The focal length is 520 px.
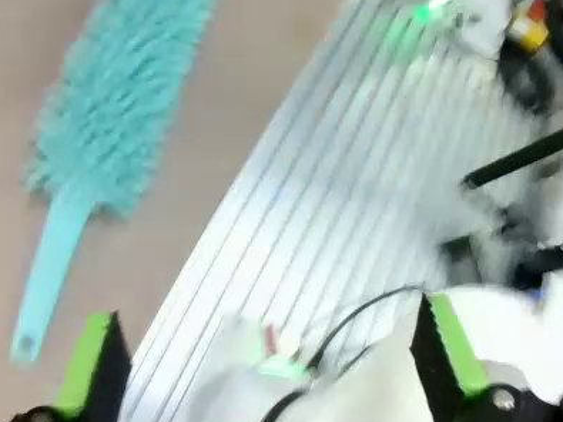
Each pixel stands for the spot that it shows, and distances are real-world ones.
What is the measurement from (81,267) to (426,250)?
0.51 m

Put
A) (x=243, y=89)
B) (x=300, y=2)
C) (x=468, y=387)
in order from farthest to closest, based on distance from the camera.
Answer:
(x=300, y=2) > (x=243, y=89) > (x=468, y=387)

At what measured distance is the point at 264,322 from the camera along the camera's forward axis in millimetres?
621

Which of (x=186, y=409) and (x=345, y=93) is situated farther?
(x=345, y=93)

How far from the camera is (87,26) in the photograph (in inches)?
18.21

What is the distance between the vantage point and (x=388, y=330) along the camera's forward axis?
69.1cm

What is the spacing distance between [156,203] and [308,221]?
0.27m

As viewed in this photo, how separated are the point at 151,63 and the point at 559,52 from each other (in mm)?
884

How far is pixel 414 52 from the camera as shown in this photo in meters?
0.85

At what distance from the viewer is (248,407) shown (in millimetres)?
482

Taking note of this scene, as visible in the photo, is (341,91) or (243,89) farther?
(341,91)

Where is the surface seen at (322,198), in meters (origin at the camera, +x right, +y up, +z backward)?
(0.056, 0.016, -0.698)

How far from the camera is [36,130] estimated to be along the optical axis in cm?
42.1

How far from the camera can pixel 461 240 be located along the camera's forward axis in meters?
0.76

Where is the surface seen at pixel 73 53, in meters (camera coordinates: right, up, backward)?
(-0.198, 0.148, -0.450)

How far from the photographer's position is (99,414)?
0.10 m

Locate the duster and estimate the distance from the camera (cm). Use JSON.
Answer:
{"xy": [120, 86], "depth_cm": 43.7}

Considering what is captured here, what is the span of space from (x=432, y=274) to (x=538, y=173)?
0.36 meters
